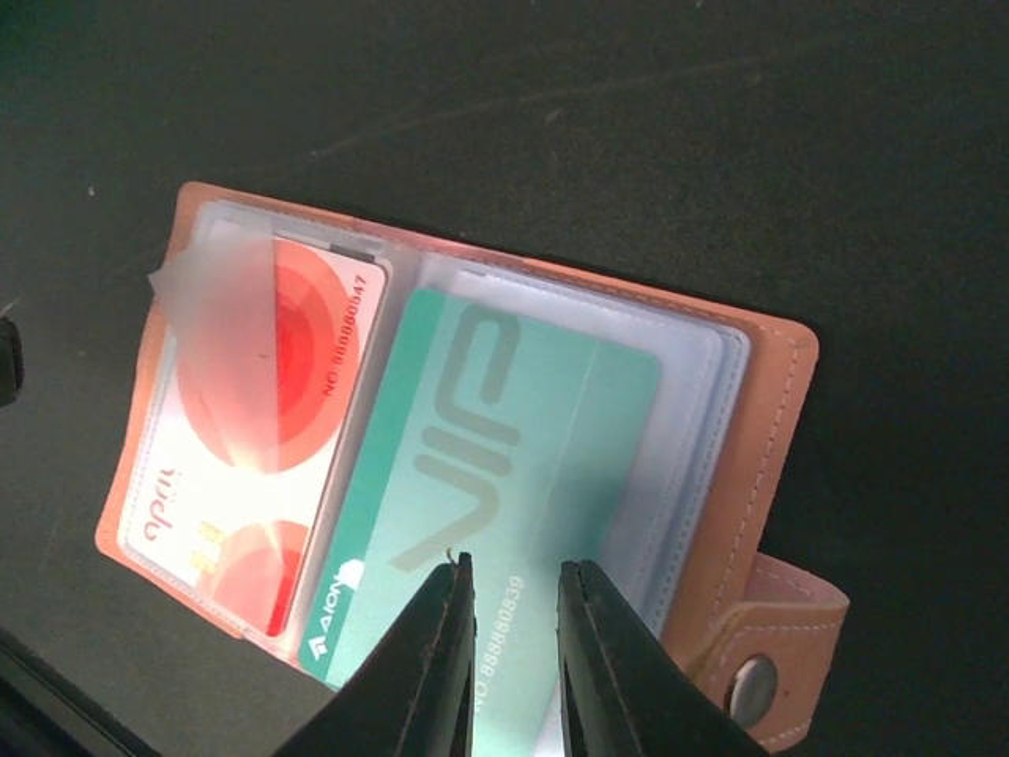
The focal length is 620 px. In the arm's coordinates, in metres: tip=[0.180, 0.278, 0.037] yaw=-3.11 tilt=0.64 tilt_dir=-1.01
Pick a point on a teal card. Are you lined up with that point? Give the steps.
Teal card: pixel (498, 450)
Going straight down, the gripper lands at: (557, 567)
Offset right in the image ≈ -0.011 m
Offset up in the image ≈ 0.021 m
Image right, in the arm's axes = (cos(yaw), sin(yaw)) = (cos(-3.11), sin(-3.11)) = (-1.000, -0.032)
Image up, in the arm's axes = (-sin(yaw), cos(yaw)) = (0.032, -1.000)
Move = offset right * image right + offset up * image up = -0.011 * (-1.000, -0.032) + 0.021 * (0.032, -1.000) = (0.012, -0.021) m
Target = tip + move = (0.180, 0.278) + (0.012, -0.021) = (0.192, 0.257) m
Length of the move = sqrt(0.012^2 + (-0.021)^2) = 0.024 m
Lined up (within 0.02 m)? 0.024 >= 0.02, so no
